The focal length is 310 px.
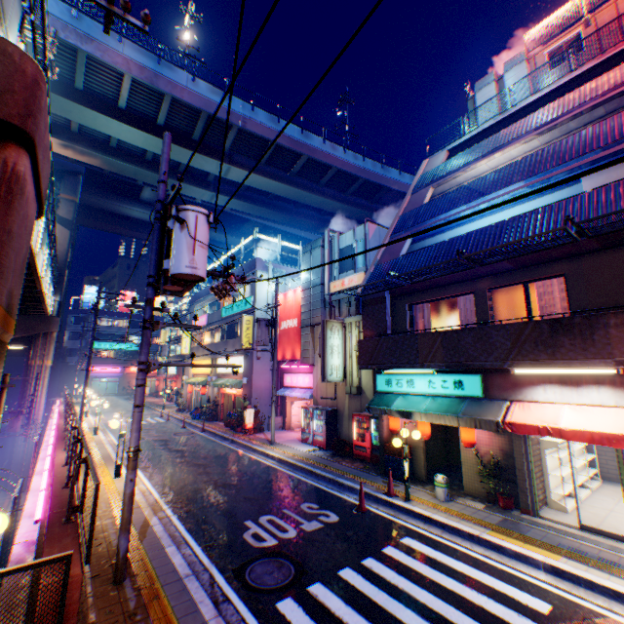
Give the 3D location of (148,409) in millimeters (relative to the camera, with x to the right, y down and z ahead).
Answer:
(-19302, 11466, 36875)

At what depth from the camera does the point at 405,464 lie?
10.2 m

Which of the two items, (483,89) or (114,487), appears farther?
(483,89)

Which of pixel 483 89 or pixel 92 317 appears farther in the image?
pixel 92 317

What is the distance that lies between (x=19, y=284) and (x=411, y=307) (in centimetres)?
1233

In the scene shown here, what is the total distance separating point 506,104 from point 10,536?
28702mm

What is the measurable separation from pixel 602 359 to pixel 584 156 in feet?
21.5

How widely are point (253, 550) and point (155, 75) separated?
1166 inches

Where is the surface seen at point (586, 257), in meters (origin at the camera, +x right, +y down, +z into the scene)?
(7.53, -1.49, 8.56)

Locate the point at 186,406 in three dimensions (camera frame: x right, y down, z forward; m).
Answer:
(-13.29, 9.98, 33.09)

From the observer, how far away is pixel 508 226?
9.78 m

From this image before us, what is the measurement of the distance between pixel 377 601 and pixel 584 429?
239 inches

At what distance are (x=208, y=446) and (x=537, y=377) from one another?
1679 cm

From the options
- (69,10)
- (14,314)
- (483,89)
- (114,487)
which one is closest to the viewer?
(14,314)

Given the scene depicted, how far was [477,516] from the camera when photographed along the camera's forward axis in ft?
29.4

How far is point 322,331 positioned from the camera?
17.1m

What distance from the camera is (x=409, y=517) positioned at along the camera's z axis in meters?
9.30

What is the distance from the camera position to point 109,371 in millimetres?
59125

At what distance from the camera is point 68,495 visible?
25.2ft

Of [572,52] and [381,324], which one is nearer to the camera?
[381,324]

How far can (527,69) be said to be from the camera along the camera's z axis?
15.7 m

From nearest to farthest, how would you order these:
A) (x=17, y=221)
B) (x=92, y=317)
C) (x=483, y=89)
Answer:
(x=17, y=221) < (x=483, y=89) < (x=92, y=317)

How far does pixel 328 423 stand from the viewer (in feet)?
56.1
